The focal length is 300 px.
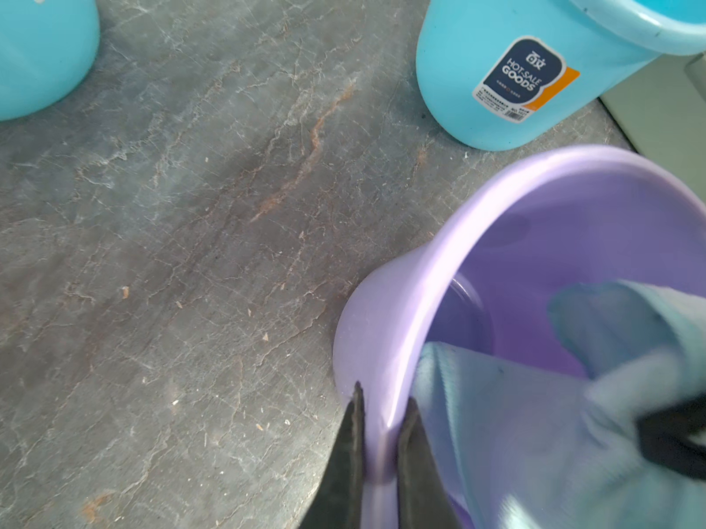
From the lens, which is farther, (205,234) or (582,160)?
(205,234)

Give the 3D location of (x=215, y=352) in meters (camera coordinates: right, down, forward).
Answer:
(-0.110, 0.067, 0.255)

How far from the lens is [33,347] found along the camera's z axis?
23.9 centimetres

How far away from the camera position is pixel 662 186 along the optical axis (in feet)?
0.366

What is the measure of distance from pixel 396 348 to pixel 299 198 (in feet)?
0.753

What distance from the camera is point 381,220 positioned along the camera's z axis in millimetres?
295

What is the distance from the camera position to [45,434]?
23.2cm

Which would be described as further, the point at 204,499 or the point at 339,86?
the point at 339,86

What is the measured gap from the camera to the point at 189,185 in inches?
10.76

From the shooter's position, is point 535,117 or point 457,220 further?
point 535,117

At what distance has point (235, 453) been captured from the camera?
0.246 metres

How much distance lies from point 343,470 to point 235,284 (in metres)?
0.225

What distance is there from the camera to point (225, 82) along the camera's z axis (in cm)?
29.4

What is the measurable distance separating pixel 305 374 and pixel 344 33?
0.336 m

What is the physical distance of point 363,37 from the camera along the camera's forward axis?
327 mm

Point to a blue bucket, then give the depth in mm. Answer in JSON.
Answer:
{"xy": [463, 118], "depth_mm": 278}

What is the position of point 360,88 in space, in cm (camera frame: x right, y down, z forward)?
(0.9, -17.8, 31.5)

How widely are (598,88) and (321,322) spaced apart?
0.288 metres
